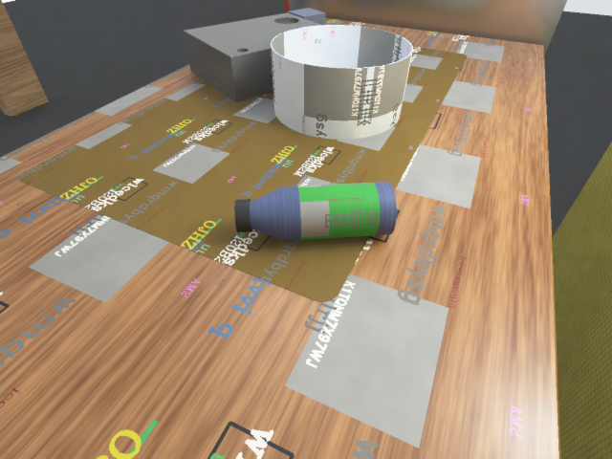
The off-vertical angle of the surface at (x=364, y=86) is 0°.
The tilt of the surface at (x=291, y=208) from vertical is 49°.
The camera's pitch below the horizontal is 42°.
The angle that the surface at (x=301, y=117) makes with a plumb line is 1°.
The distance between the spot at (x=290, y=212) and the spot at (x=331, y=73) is 213 millimeters.
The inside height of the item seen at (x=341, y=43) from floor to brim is 87 millimeters.
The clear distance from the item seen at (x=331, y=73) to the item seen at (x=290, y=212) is 152 millimeters.
